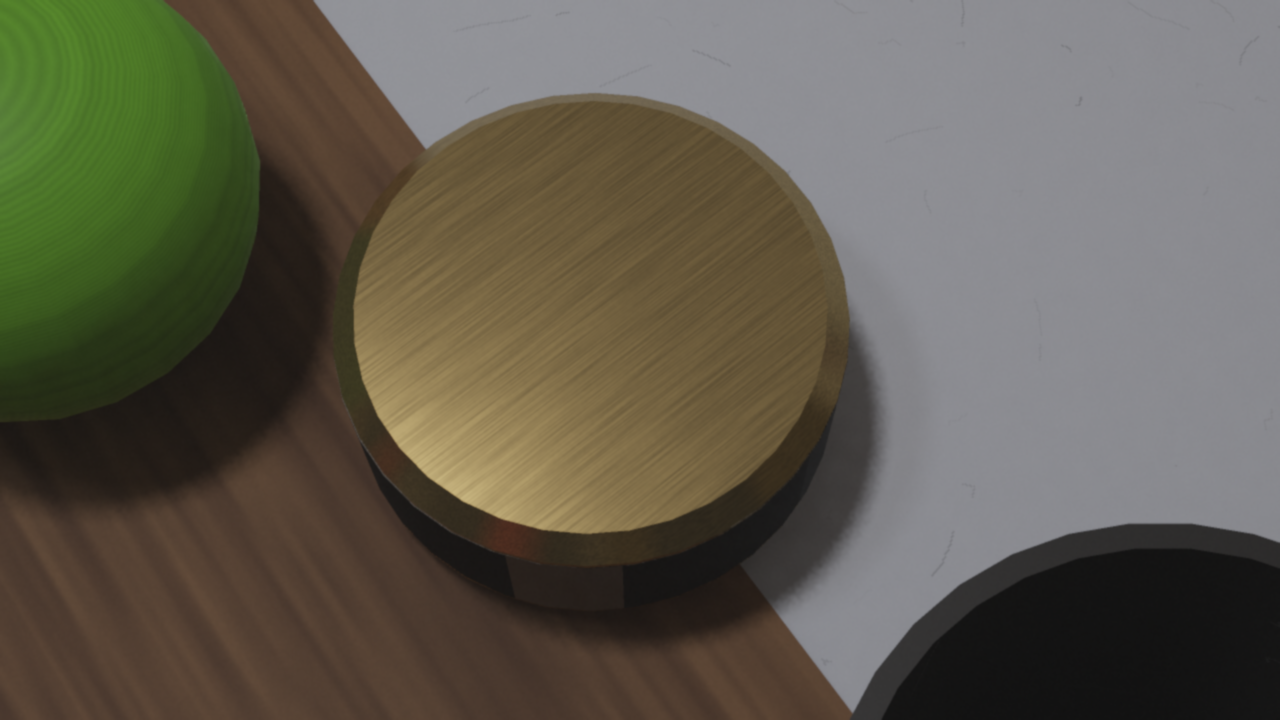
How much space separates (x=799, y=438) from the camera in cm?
29.3

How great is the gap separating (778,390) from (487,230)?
55mm

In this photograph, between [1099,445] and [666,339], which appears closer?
[666,339]

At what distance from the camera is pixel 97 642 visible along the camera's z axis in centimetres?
31.5

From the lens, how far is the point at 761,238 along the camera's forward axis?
1.001 feet

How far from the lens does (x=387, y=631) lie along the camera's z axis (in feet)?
1.035

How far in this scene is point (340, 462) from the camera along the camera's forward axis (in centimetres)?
32.7

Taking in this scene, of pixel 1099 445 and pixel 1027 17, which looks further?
pixel 1027 17

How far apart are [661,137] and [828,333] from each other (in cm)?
4.5

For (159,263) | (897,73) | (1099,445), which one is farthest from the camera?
(897,73)

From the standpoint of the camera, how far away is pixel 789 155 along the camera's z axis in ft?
1.156

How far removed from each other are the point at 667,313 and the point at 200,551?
93 mm

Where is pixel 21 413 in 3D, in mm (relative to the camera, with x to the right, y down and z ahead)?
(-100, 9, 298)

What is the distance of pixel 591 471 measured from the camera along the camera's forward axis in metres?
0.289

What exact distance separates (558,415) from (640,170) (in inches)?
1.81

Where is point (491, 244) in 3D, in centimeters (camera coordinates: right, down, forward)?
(-2.4, -1.9, 30.5)

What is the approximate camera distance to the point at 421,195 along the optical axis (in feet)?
1.012

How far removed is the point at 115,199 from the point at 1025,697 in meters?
0.151

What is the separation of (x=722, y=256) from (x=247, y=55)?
114 millimetres

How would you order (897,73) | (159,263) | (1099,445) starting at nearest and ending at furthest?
1. (159,263)
2. (1099,445)
3. (897,73)

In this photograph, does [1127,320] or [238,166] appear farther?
[1127,320]

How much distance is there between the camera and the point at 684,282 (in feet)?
0.991

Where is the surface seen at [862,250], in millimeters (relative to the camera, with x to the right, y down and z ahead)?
(41, -20, 345)
